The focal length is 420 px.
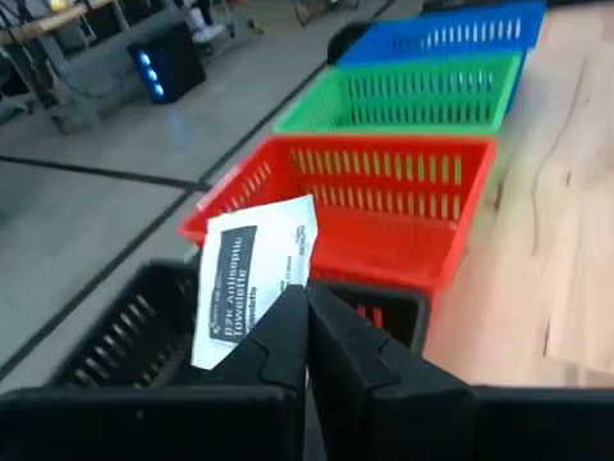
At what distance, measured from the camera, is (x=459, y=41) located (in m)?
0.42

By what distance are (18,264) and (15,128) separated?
2875 mm

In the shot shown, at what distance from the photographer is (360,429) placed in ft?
0.21

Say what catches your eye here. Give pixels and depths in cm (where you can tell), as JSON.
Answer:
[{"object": "black bin", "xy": [133, 336], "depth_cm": 21.4}, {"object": "white packet", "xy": [255, 277]}]

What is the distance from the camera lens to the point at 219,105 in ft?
9.98

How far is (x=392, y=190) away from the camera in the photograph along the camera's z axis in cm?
28.1

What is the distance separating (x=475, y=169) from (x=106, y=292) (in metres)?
1.75

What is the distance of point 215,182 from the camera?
85.61 inches

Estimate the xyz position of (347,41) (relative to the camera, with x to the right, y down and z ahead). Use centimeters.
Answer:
(4.8, -22.9, 51.0)

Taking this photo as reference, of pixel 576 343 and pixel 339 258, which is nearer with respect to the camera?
pixel 576 343

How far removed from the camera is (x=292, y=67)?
3259 millimetres

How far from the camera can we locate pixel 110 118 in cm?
347.9

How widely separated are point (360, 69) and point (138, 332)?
280 millimetres

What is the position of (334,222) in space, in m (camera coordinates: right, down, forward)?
(0.019, -0.006, 0.299)

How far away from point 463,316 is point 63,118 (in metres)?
4.19

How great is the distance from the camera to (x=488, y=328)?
0.21 metres

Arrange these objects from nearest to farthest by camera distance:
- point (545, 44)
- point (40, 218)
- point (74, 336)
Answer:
point (545, 44)
point (74, 336)
point (40, 218)

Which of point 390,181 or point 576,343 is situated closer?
point 576,343
